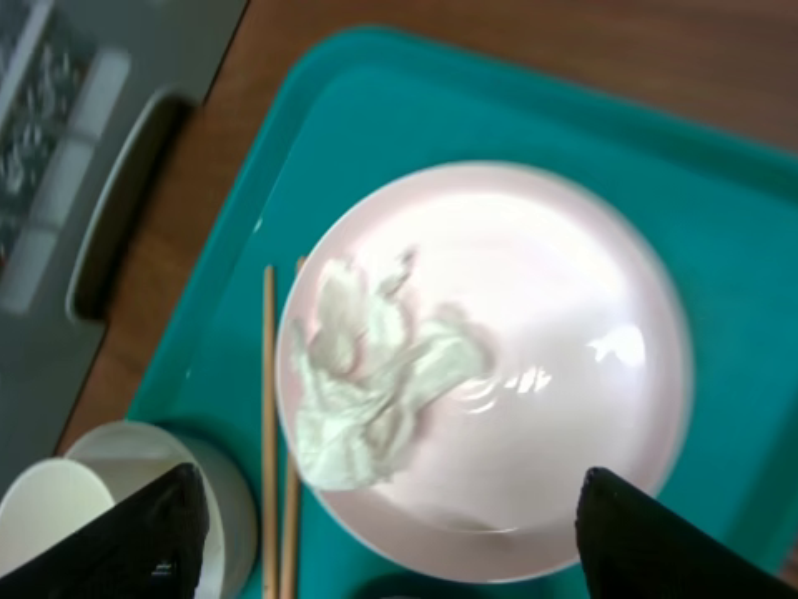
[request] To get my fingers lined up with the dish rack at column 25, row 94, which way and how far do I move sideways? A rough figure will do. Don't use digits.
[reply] Left: seven inches
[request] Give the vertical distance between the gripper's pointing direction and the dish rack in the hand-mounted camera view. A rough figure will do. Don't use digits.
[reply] Up: two inches
